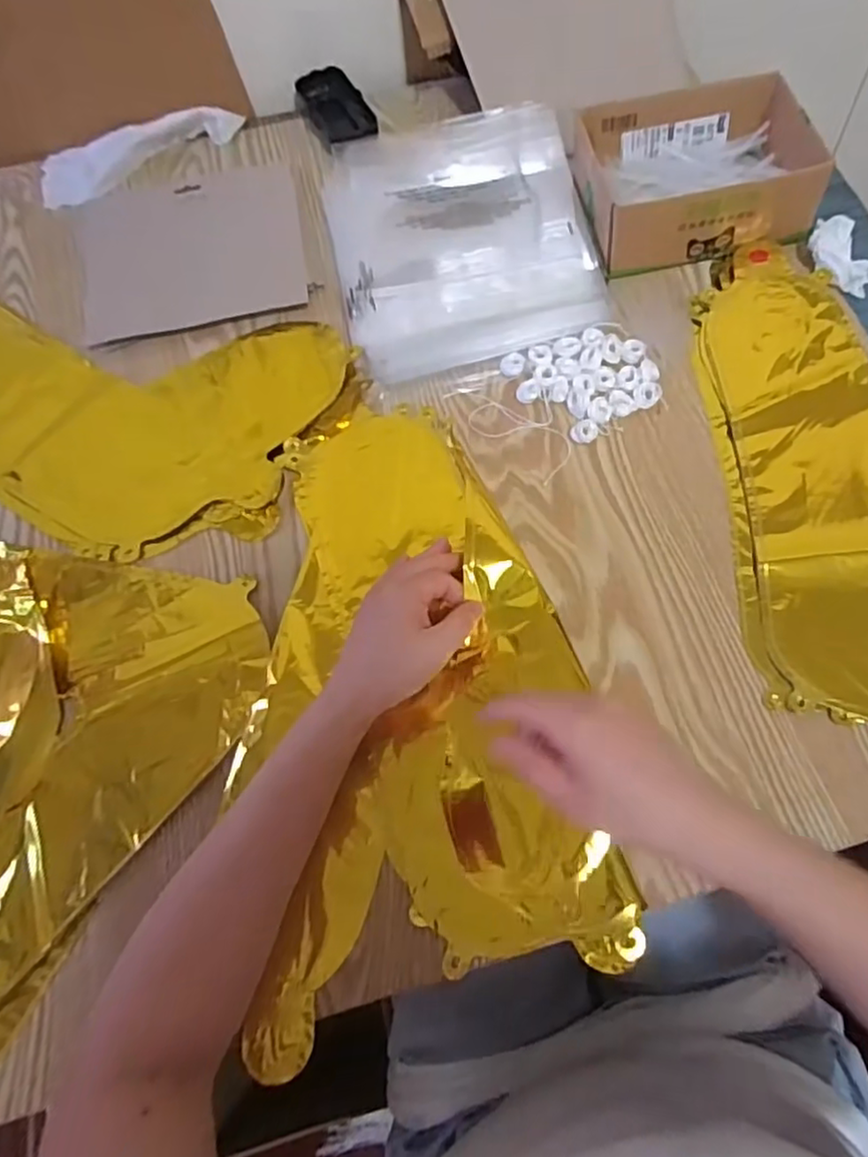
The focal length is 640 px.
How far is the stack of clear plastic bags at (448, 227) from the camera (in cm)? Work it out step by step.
Opposite edges: (337, 273), (578, 210)
Physical span: about 21.9 cm
Apparent span = sqrt((578 - 337)^2 + (273 - 210)^2) = 249 px
Depth = focal length * physical span / apparent span = 640 * 21.9 / 249 = 56.3 cm
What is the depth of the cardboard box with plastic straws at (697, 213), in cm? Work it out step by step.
Opposite edges: (580, 197), (826, 147)
Physical span: about 21.9 cm
Apparent span = sqrt((826 - 580)^2 + (197 - 147)^2) = 251 px
Depth = focal length * physical span / apparent span = 640 * 21.9 / 251 = 55.8 cm
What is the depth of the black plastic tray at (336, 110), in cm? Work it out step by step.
Opposite edges: (311, 71), (357, 140)
Physical span: about 8.2 cm
Apparent span = sqrt((357 - 311)^2 + (140 - 71)^2) = 83 px
Depth = focal length * physical span / apparent span = 640 * 8.2 / 83 = 63.2 cm
